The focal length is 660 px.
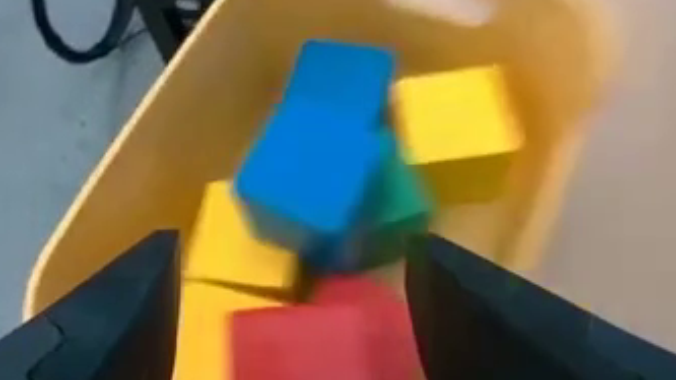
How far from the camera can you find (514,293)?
84 millimetres

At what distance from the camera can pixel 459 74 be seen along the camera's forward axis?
197 mm

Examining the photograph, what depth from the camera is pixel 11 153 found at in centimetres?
118.0

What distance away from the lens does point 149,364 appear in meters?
0.075

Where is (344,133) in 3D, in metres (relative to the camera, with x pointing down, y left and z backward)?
(-0.014, -0.001, -0.160)

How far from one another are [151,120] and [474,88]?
0.301ft

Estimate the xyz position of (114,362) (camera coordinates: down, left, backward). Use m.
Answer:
(0.017, 0.022, -0.063)

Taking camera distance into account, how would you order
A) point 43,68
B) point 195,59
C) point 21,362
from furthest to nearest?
point 43,68 > point 195,59 > point 21,362

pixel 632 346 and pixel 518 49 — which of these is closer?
pixel 632 346

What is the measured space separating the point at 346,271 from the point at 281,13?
83 millimetres

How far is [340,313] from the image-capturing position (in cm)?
13.7

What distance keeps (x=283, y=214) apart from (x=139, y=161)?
0.044m

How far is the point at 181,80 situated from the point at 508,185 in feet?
0.328

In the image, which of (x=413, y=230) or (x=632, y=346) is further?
(x=413, y=230)

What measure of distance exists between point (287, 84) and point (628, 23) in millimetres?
125

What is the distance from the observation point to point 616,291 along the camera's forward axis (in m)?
0.200

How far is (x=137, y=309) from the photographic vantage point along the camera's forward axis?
0.243 ft

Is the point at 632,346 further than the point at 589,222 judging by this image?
No

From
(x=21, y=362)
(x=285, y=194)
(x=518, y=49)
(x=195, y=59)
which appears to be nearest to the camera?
(x=21, y=362)

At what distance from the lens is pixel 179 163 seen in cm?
18.4

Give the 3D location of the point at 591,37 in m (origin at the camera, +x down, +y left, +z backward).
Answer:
(-0.038, -0.063, -0.173)

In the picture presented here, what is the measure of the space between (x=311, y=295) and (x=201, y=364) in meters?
0.033

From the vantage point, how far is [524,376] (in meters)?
0.075
